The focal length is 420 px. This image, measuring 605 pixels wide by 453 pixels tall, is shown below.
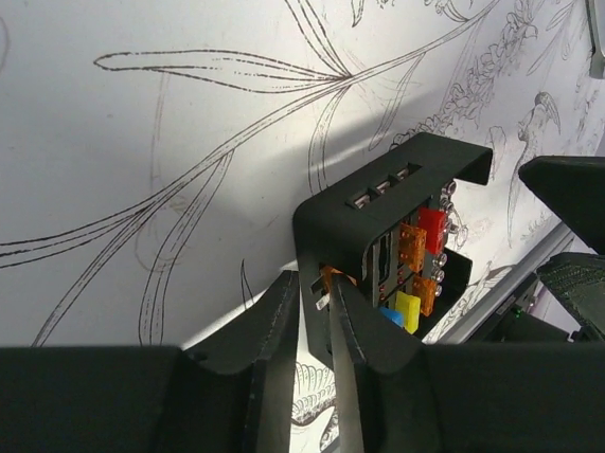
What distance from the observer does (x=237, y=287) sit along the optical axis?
0.141 metres

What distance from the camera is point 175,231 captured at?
11.5 centimetres

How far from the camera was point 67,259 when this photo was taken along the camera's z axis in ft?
0.319

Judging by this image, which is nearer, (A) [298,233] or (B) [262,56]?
(B) [262,56]

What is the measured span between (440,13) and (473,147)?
0.056 m

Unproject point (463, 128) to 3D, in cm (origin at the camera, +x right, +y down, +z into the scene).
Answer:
(8.7, -5.3, 22.0)

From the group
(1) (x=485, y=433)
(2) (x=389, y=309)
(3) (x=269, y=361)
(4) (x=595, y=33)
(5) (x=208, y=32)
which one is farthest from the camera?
(4) (x=595, y=33)

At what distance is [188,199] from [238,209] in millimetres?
18

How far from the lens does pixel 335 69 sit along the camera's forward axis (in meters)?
0.136

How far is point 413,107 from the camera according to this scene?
17.7 centimetres

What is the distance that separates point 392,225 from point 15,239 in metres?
0.101

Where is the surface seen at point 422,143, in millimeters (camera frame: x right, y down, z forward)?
(52, -36, 179)

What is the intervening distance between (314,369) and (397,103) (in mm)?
129

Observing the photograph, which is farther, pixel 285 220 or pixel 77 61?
pixel 285 220

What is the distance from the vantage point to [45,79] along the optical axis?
0.082 meters

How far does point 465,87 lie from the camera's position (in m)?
0.205

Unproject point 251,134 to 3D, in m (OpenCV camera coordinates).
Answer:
(-0.015, -0.027, 0.122)

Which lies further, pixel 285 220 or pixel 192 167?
pixel 285 220

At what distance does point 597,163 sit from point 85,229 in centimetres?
19.6

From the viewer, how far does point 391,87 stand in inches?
6.33

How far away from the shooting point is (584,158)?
0.585ft

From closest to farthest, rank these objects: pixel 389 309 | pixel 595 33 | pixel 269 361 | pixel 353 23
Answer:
1. pixel 269 361
2. pixel 353 23
3. pixel 389 309
4. pixel 595 33
